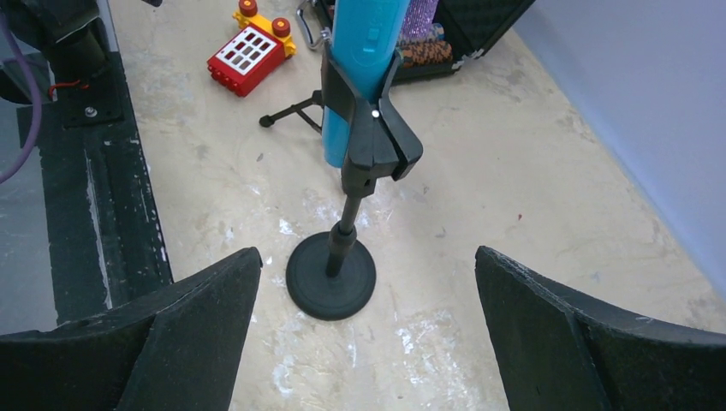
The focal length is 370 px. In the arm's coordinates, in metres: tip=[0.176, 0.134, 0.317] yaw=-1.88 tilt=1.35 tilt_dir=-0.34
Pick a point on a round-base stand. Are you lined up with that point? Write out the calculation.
Round-base stand: at (331, 297)
Spot straight below the gripper: (324, 374)
Error right in the picture ≈ 0.003 m
Error up in the picture ≈ 0.081 m
Picture right, in the arm's axes = (cos(yaw), sin(yaw)) = (cos(-1.88), sin(-1.88)) = (-0.304, -0.953)
Picture up, in the arm's axes = (-sin(yaw), cos(yaw)) = (0.953, -0.304)
Move = error right × picture right + error up × picture up = 0.003 × (-0.304, -0.953) + 0.081 × (0.953, -0.304) = (0.076, -0.027) m
Target = tip + move = (0.176, 0.134) + (0.076, -0.027) = (0.252, 0.107) m
Distance to move = √(0.076² + (-0.027)²) = 0.081 m
Lined up (within 0.02 m)? 0.081 ≥ 0.02, so no
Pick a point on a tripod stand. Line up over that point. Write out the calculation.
Tripod stand: at (331, 265)
Spot straight below the gripper: (324, 374)
Error right in the picture ≈ -0.002 m
Error up in the picture ≈ 0.103 m
Picture right, in the arm's axes = (cos(yaw), sin(yaw)) = (cos(-1.88), sin(-1.88)) = (-0.304, -0.953)
Picture up, in the arm's axes = (-sin(yaw), cos(yaw)) = (0.953, -0.304)
Move = error right × picture right + error up × picture up = -0.002 × (-0.304, -0.953) + 0.103 × (0.953, -0.304) = (0.099, -0.029) m
Target = tip + move = (0.176, 0.134) + (0.099, -0.029) = (0.275, 0.105) m
Distance to move = √(0.099² + (-0.029)²) = 0.103 m
Lined up already (within 0.02 m)? 0.103 ≥ 0.02, so no
